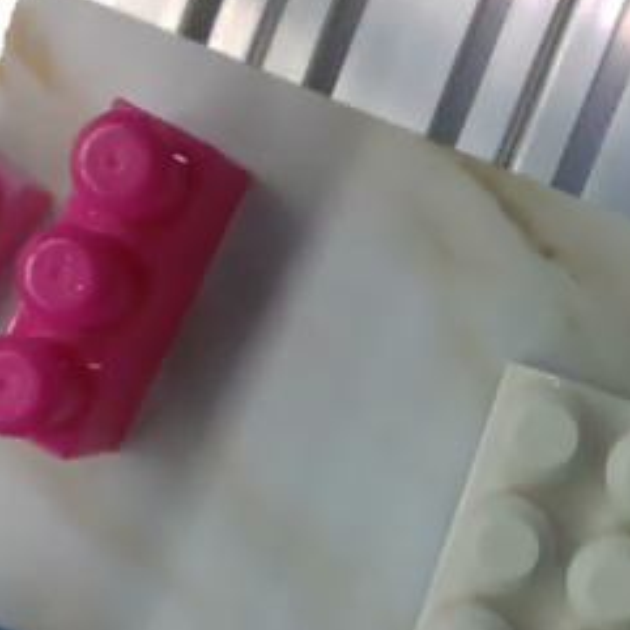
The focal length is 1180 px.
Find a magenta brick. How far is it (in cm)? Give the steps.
Location: (108, 270)
Edge pixels: (28, 438), (179, 128)
Size in the image = sqrt((179 - 28)^2 + (438 - 128)^2) = 345 px
Actual size: about 9.0 cm
Depth = focal length * actual size / size in the image = 1180 * 9.0 / 345 = 30.8 cm
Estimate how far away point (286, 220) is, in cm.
35.3
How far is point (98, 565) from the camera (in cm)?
36.3
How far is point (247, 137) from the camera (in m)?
0.352
